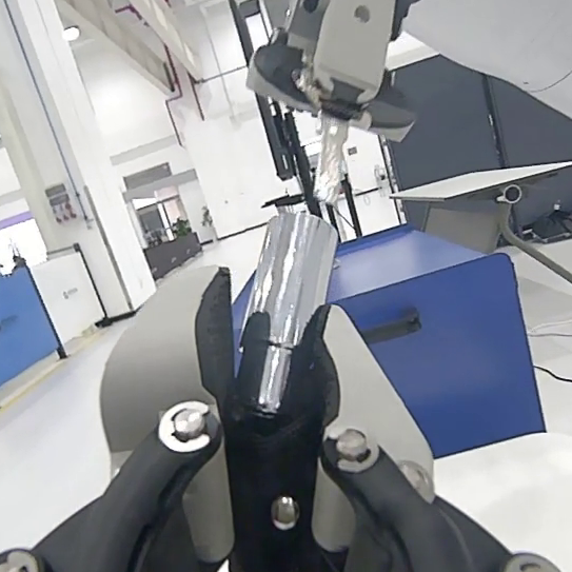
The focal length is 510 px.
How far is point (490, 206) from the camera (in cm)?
235.3
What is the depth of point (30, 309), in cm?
514.2
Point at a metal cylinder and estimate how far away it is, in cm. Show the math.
Position in the image: (288, 294)
Opposite edges: (259, 409), (309, 214)
Span in the image = √((309 − 259)² + (409 − 214)²) = 201 px
Real span ≈ 5.0 cm
Depth = focal length × real span ÷ span in the image = 510 × 5.0 ÷ 201 = 12.7 cm
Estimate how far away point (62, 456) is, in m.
2.688
